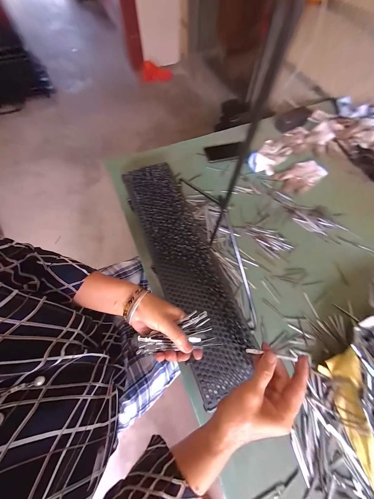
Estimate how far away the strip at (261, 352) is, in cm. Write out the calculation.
Edges: (245, 350), (297, 360)
Actual size ~ 7.7 cm
Size in the image = sqrt((297 - 245)**2 + (360 - 350)**2) = 53 px
Focal length ~ 180 px
Depth = focal length * actual size / size in the image = 180 * 7.7 / 53 = 26.2 cm
